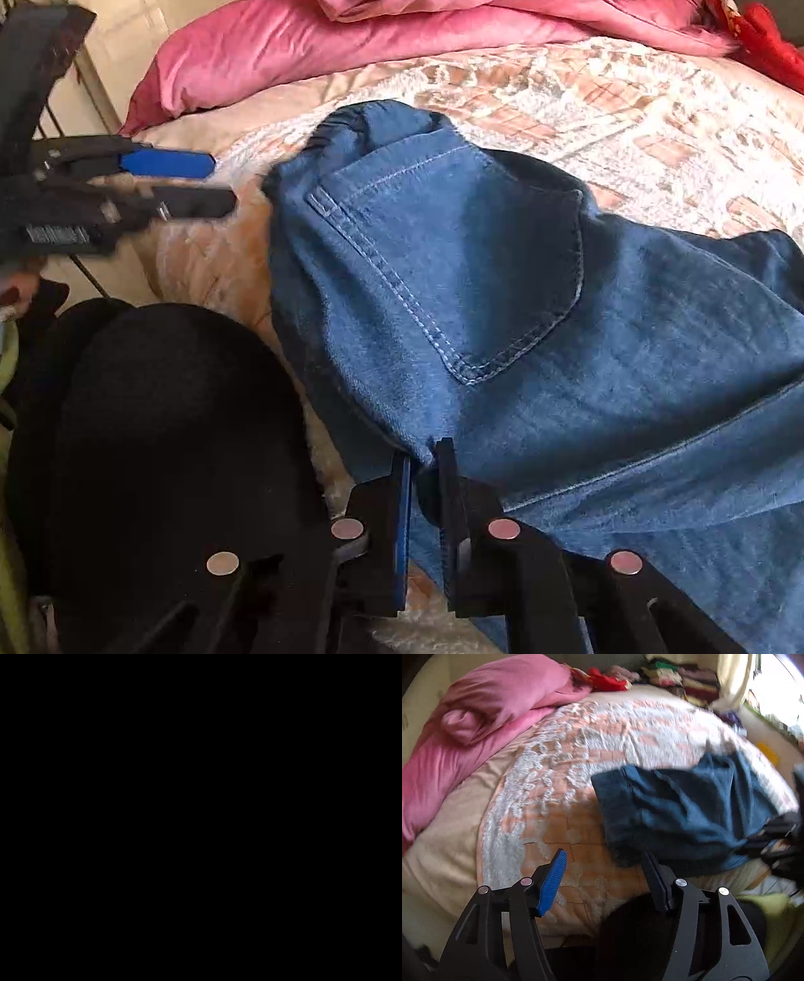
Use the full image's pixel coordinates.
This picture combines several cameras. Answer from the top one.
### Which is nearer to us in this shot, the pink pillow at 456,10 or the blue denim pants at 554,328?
The blue denim pants

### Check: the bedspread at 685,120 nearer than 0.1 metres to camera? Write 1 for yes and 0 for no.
0

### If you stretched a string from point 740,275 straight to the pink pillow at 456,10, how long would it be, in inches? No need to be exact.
20 inches

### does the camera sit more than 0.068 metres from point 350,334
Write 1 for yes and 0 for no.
1

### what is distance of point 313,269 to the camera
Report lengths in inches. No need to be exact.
5 inches

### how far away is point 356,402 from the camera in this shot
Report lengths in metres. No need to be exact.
0.12 metres

